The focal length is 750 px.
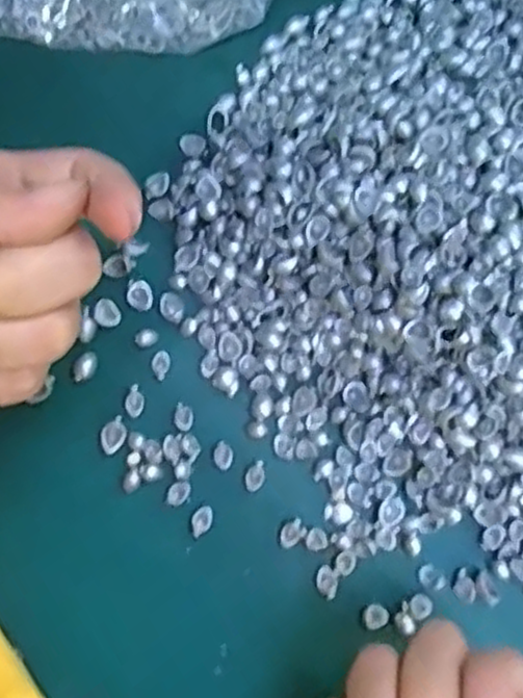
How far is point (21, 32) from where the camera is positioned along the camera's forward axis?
348 millimetres

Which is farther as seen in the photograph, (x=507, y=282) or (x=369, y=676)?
(x=507, y=282)

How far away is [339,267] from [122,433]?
11.6 cm

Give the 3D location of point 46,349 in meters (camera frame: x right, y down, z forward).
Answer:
(-0.065, -0.001, 0.228)

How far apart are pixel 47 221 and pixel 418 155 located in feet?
0.552

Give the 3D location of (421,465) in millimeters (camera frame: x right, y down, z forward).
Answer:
(67, 48, 331)

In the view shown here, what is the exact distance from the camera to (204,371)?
335mm

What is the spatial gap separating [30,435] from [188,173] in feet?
0.445

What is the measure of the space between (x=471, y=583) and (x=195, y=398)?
13.6cm

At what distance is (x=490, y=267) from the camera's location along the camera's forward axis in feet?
1.014

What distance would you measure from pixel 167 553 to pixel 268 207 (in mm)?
152

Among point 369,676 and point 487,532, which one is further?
point 487,532

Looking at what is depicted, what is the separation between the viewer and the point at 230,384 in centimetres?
33.3

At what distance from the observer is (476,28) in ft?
1.133

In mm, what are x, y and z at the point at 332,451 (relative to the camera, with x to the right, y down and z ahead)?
(30, 42, 332)

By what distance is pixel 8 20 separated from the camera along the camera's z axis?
1.132ft

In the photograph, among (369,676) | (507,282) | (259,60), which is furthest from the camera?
(259,60)

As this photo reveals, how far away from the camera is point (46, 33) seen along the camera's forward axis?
0.349 m

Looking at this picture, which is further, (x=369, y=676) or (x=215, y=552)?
(x=215, y=552)

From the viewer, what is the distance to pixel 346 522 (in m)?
0.329

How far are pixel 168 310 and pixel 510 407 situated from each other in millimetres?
149

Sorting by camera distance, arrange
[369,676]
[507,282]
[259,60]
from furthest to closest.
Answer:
[259,60], [507,282], [369,676]

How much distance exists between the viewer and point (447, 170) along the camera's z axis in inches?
12.22
